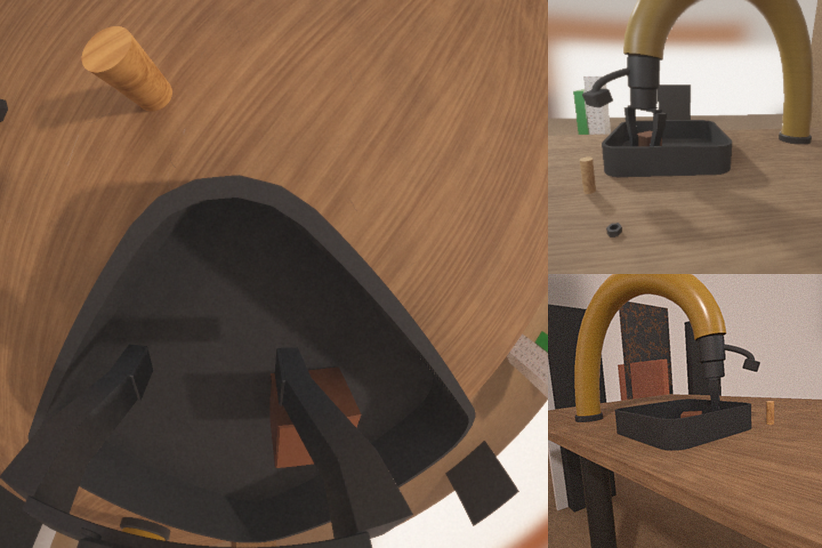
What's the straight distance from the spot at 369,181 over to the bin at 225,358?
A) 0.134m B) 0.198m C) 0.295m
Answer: A
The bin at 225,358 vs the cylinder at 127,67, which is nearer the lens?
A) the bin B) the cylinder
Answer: B
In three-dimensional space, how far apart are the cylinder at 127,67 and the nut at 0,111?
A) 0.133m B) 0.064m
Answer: A
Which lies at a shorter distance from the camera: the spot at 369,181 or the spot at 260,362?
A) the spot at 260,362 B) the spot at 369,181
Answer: B
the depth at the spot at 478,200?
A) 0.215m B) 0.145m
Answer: B
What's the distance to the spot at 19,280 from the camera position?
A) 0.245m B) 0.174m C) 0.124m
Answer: C
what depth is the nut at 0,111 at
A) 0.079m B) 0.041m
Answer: A
